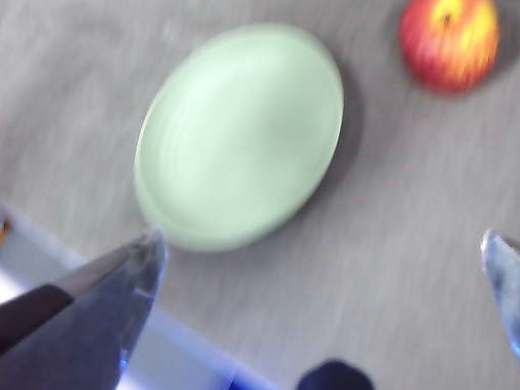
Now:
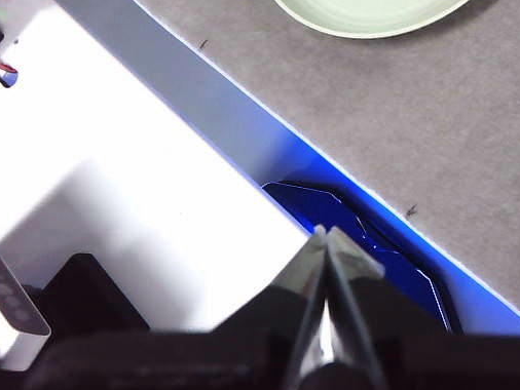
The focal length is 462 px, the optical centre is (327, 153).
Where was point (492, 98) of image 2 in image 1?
[356, 268]
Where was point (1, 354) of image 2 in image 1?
out of view
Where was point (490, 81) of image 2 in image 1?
[352, 253]
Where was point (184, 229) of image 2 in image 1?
out of view
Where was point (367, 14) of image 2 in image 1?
[241, 214]
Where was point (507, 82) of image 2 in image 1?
[365, 251]
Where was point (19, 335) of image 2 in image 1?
out of view
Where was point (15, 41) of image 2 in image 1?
out of view
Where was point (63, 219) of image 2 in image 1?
out of view
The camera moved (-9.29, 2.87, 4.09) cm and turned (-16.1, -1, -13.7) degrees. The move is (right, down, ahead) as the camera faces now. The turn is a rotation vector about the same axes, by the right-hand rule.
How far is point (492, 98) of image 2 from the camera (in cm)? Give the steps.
In image 1: (356, 268)
Lens distortion: small
Corrected for the turn = (356, 268) rotated by (16.1, 1, 13.7) degrees = (351, 142)
Parallax in x = 351 − 492 = -141 px
Pixels from centre = 351 − 327 = 24 px
Depth = (focal length × move right − pixels from centre × move ahead) ÷ parallax = (462 × (-9.29) − 24 × 4.09) ÷ (-141) = (-4291.98 − 98.16) ÷ (-141) = -4390.14 ÷ (-141) = 31.1 cm
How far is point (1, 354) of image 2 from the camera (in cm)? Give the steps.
In image 1: out of view, so can't triangulate
Depth by eye ≈ 28.8 cm
